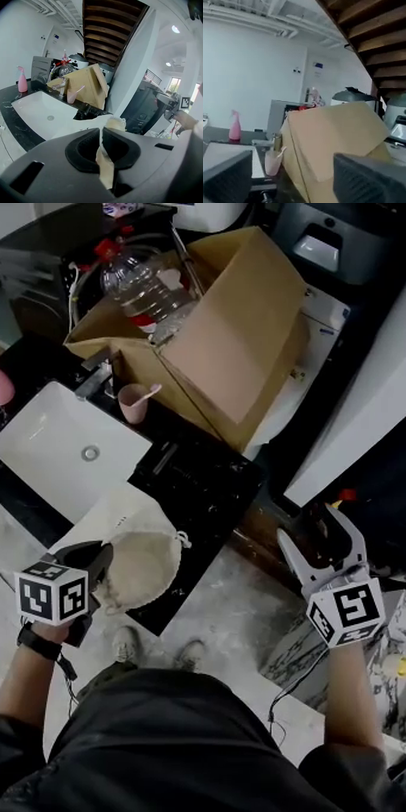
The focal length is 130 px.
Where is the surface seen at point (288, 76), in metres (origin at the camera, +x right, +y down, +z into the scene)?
(-0.352, -0.569, 2.906)

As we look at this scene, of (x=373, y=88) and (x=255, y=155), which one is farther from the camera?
(x=373, y=88)

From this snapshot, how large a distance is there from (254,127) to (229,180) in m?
2.848

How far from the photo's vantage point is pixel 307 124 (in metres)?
0.484

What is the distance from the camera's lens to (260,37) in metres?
2.521

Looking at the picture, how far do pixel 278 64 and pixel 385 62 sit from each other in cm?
206.5

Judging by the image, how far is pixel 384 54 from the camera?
1.789m

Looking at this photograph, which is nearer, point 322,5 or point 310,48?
point 322,5

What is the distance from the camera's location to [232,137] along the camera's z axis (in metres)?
0.842

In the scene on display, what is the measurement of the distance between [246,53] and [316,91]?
190.8cm

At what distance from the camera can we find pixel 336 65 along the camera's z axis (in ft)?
11.412

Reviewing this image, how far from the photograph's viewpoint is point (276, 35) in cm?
262.1

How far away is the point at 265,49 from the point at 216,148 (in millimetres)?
2413

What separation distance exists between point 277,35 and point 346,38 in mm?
1539

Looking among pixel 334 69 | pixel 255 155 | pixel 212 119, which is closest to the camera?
pixel 255 155

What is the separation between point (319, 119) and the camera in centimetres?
51.7

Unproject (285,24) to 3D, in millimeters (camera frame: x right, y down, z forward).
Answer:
(-352, -1482, 2276)

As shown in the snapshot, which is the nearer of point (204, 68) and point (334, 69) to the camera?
point (204, 68)

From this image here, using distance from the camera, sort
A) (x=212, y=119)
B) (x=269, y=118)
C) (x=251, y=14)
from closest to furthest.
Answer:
(x=269, y=118) → (x=251, y=14) → (x=212, y=119)

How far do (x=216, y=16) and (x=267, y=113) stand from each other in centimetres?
224.3

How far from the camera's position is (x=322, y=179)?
0.376m

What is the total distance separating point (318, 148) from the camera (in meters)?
0.436

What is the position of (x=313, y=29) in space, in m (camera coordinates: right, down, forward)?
(0.194, -1.431, 2.392)
